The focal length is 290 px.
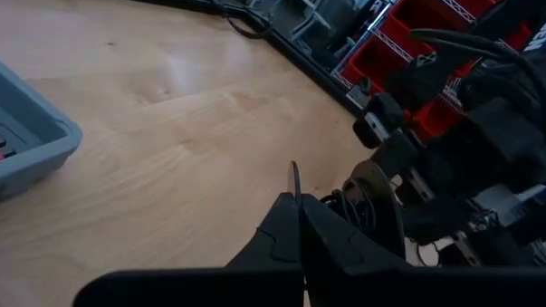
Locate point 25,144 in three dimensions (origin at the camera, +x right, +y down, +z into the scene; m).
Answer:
(-0.130, -0.005, 0.153)

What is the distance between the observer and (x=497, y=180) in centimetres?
21.9

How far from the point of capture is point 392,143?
258mm

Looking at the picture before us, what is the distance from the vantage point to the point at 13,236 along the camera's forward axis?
125 millimetres

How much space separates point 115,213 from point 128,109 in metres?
0.098

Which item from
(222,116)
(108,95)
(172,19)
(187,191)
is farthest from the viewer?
(172,19)

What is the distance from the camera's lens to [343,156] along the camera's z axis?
1.399 feet

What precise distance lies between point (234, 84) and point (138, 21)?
13.2 centimetres

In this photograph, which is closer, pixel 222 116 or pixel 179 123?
pixel 179 123

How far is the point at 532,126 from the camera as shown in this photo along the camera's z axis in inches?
8.29

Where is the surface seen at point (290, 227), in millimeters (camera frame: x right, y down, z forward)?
(4, 19, 76)

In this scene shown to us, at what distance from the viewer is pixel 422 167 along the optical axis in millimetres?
257

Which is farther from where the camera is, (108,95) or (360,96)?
(360,96)

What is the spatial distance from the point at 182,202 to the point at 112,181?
44 millimetres

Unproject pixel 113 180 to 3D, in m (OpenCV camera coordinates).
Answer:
(-0.095, 0.016, 0.174)

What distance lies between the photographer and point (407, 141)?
0.255 meters

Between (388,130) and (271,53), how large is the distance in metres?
0.366

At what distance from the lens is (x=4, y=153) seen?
5.17 inches

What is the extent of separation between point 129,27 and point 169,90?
0.345 ft

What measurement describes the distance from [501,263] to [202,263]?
0.212 metres

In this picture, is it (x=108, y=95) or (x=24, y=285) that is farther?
(x=108, y=95)

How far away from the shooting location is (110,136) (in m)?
0.197

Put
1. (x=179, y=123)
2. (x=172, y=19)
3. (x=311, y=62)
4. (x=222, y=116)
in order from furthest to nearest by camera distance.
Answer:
(x=311, y=62) → (x=172, y=19) → (x=222, y=116) → (x=179, y=123)
